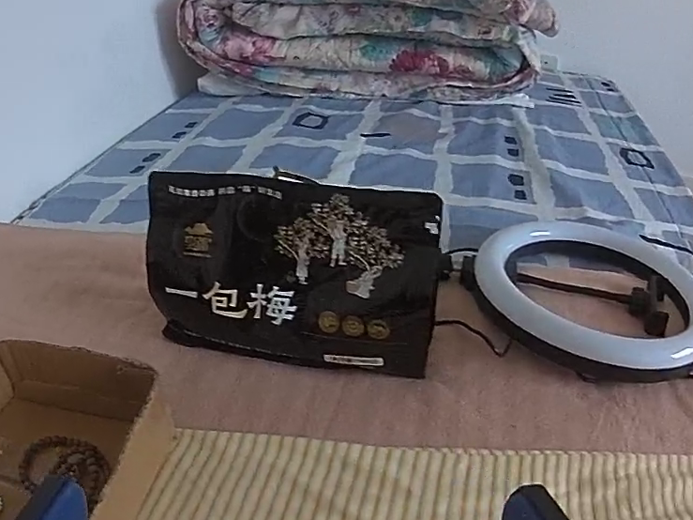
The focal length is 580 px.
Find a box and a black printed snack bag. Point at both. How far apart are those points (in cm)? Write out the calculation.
Box: pixel (15, 391), depth ≈ 45.2 cm
Black printed snack bag: pixel (276, 268), depth ≈ 45.0 cm
Gap across the image ≈ 24.5 cm
Depth gap = 45.2 − 45.0 = 0.2 cm
Distance = √(gap across the image² + depth gap²) = √(24.5² + 0.2²) = 24.5 cm
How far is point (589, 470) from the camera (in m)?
0.360
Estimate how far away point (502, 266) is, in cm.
51.8
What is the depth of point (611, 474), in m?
0.355
